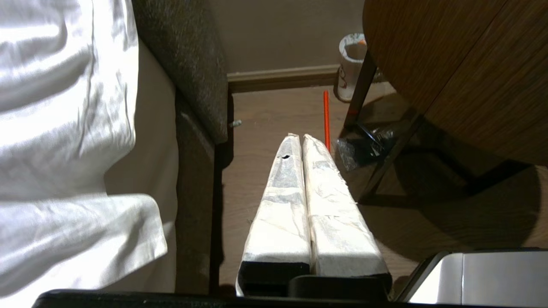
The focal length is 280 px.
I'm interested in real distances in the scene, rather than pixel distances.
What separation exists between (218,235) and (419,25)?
0.644 m

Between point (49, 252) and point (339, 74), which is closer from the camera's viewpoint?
point (49, 252)

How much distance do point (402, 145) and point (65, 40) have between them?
1.444 feet

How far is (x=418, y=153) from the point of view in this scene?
775 millimetres

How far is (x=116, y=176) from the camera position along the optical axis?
26.6 centimetres

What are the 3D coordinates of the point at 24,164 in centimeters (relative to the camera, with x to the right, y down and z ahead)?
(-15.8, 0.5, 17.2)

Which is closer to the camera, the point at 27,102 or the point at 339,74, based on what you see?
the point at 27,102

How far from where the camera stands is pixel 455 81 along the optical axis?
0.830ft

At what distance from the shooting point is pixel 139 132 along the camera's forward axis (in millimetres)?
324

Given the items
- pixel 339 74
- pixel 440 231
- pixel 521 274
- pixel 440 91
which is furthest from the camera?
pixel 339 74

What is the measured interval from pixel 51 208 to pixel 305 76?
80.1cm

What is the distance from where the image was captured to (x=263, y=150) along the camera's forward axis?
2.736 ft

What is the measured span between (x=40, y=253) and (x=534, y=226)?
956 mm

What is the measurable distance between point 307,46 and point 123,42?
60.2cm

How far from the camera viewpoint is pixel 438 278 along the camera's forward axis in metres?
0.407

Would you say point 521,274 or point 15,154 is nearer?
point 15,154

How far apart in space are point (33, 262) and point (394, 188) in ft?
2.460

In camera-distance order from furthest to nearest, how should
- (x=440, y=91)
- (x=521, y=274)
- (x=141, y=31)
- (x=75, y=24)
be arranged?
(x=521, y=274)
(x=141, y=31)
(x=440, y=91)
(x=75, y=24)

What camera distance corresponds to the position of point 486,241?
679 millimetres

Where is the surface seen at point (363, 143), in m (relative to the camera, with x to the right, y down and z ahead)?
(0.265, -0.042, 0.817)

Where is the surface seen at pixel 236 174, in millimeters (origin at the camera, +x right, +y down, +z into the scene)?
(-109, 51, 805)

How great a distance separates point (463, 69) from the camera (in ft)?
0.790

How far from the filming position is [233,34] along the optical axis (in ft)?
2.351
